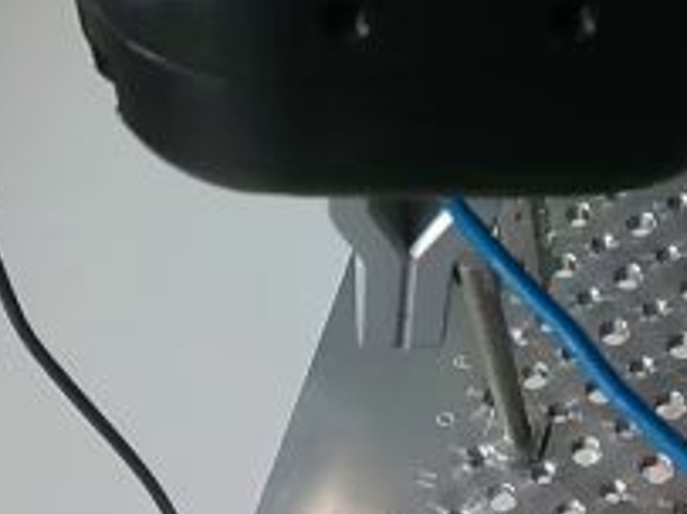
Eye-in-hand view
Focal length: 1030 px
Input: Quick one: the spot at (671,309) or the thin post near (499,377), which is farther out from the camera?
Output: The spot at (671,309)
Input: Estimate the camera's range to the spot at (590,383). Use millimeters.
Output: 316 mm
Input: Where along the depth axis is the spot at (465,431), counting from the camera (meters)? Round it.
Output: 0.32 m
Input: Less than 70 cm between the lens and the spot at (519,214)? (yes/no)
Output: Yes
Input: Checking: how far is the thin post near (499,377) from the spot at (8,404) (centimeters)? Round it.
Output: 97 cm
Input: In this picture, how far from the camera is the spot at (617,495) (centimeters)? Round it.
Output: 30 cm
